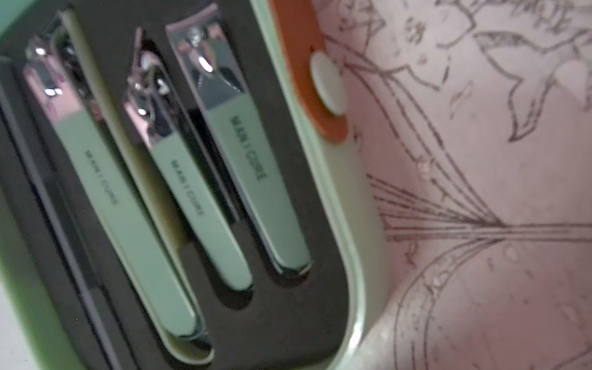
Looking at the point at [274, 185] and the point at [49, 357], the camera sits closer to the point at [274, 185].
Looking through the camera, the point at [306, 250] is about 0.086 m away.
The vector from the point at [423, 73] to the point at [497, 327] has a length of 0.052 m.
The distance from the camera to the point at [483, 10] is 0.075 m.
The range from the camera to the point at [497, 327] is 0.078 m.
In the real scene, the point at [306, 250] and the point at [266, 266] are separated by 0.011 m, point to point.
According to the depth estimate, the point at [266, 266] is 0.091 m from the camera.
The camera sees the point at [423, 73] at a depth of 0.081 m.
